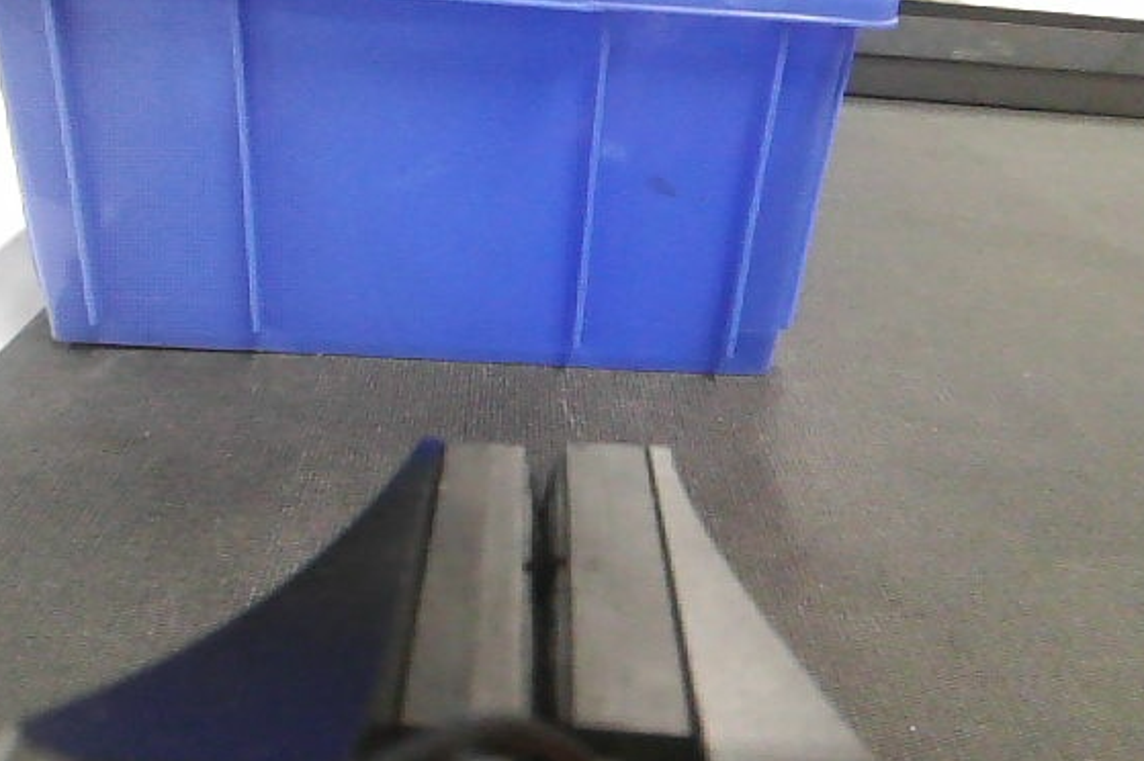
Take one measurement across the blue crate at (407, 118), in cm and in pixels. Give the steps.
Physical size ≈ 31.4 cm
Edges: (5, 99), (831, 139)
Apparent size = √((831 - 5)² + (139 - 99)²) = 827 px
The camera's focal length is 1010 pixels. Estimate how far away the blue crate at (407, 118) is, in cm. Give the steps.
Distance = focal length · physical size / apparent size = 1010 · 31.4 / 827 = 38.3 cm
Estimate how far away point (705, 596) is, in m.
0.091
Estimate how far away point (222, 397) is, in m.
0.402
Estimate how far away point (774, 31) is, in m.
0.376
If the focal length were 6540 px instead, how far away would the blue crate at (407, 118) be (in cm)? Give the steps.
Distance = focal length · physical size / apparent size = 6540 · 31.4 / 827 = 248.3 cm
